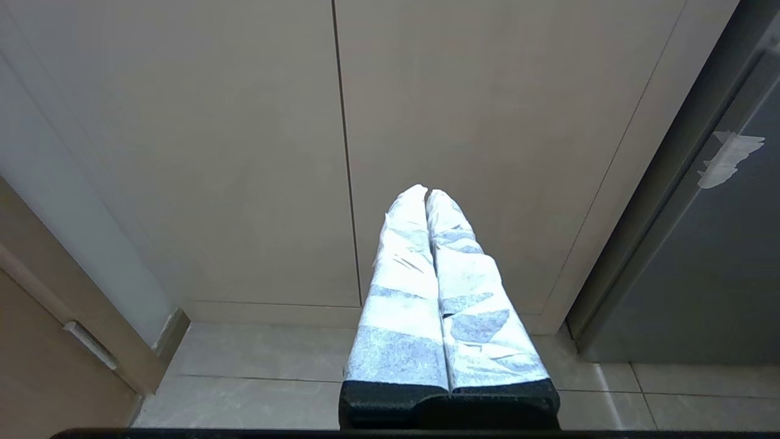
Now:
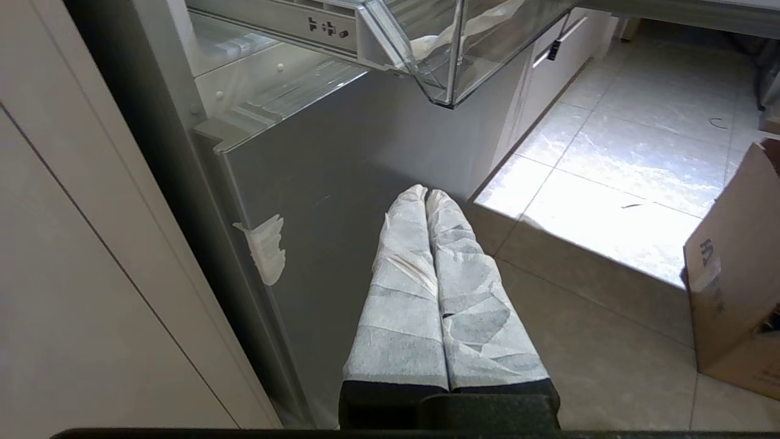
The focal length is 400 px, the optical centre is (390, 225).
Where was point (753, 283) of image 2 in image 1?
out of view
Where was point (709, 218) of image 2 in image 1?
out of view
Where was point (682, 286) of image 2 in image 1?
out of view
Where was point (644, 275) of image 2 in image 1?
out of view
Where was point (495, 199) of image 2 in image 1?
hidden
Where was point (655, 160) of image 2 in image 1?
out of view
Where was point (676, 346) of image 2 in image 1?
out of view
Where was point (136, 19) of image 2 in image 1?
out of view
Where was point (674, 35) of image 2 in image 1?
out of view
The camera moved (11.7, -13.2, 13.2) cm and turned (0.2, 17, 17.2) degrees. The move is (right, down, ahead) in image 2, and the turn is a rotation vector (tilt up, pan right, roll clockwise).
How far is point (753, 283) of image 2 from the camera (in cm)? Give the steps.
Same point in image 1: out of view, so can't triangulate
Estimated depth: about 89.5 cm
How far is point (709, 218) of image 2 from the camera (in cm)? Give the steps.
Same point in image 1: out of view, so can't triangulate
Estimated depth: about 119.5 cm
